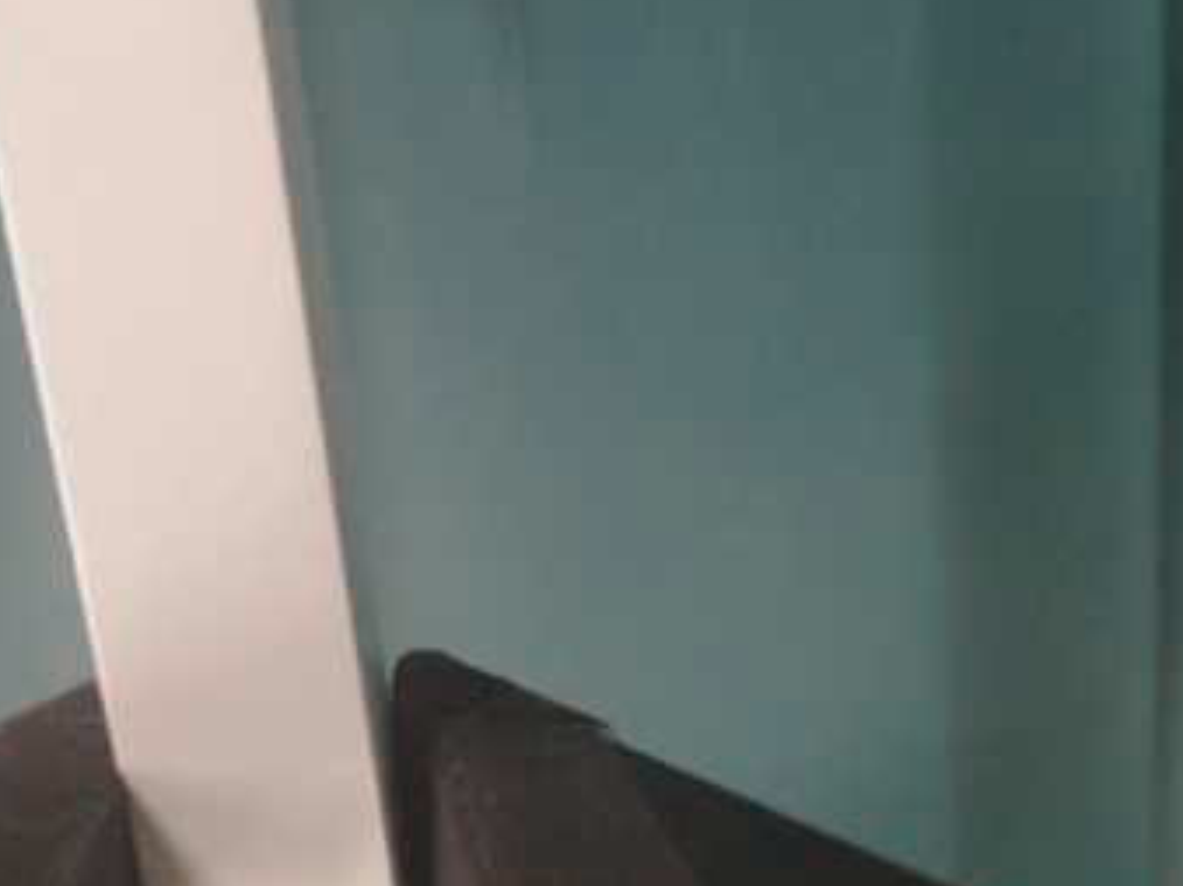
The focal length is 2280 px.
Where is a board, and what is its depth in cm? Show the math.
Position in the image: (127, 222)
Opposite edges: (68, 533), (329, 481)
Apparent size = √((329 - 68)² + (533 - 481)²) = 266 px
Physical size ≈ 1.4 cm
Distance from the camera = focal length · physical size / apparent size = 2280 · 1.4 / 266 = 12.0 cm
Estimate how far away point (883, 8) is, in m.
0.446
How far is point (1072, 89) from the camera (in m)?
0.446
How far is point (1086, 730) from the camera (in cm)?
49.4
